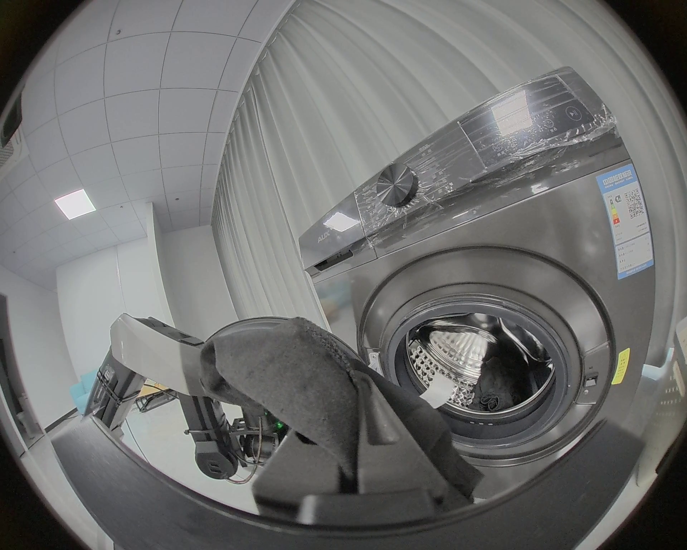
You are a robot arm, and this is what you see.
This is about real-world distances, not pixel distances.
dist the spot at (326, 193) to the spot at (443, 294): 84.4 centimeters
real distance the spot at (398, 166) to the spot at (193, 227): 488.4 centimeters
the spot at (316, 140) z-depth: 88.7 centimeters
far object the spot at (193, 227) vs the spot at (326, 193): the spot at (193, 227)
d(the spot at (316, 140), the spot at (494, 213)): 103.5 centimeters
